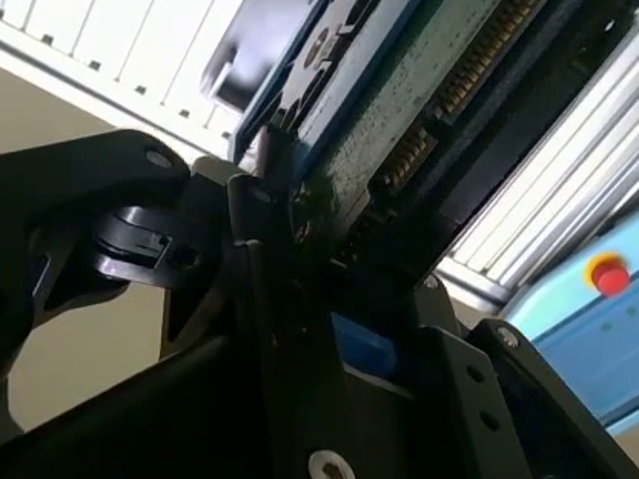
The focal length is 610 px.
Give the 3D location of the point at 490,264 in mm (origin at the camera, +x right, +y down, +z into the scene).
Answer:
(162, 24, 587)

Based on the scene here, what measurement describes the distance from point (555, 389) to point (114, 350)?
1.770 metres

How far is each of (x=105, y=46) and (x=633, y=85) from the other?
16.78 inches

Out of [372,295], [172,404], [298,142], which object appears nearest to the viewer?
[172,404]

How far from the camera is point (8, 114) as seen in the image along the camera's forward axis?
1.328 m

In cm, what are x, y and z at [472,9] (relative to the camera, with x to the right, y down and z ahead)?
(2.7, -4.0, 10.5)

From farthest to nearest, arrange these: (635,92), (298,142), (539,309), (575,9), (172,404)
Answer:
1. (539,309)
2. (635,92)
3. (298,142)
4. (575,9)
5. (172,404)

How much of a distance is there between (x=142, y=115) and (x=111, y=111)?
2.6cm

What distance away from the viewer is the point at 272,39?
1.499 feet

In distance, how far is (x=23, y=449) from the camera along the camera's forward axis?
0.062 meters

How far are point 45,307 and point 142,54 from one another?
0.423 meters

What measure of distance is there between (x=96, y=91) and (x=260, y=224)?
1.417 feet

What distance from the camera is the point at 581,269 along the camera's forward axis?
1.795 ft

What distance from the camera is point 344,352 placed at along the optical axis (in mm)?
110

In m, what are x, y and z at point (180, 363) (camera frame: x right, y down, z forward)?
(-0.019, 0.017, 0.083)

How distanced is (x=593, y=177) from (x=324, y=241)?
484mm

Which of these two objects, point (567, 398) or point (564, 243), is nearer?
point (567, 398)

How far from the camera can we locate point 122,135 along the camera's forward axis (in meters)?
0.110

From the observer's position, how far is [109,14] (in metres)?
0.458

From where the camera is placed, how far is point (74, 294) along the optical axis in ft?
0.333

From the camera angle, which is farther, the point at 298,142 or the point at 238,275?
the point at 298,142

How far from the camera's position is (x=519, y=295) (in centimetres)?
58.2
